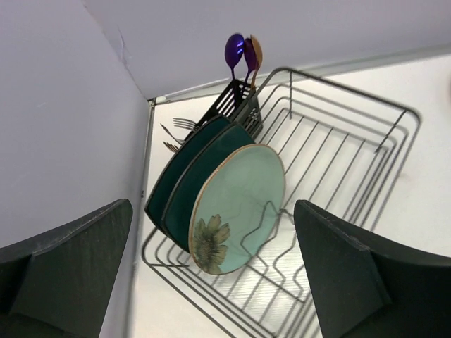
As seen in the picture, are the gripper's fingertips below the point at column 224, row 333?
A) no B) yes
A
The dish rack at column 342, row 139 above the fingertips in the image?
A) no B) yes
B
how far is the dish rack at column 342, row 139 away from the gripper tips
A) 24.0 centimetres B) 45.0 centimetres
B
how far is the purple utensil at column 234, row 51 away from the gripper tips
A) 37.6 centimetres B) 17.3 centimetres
A
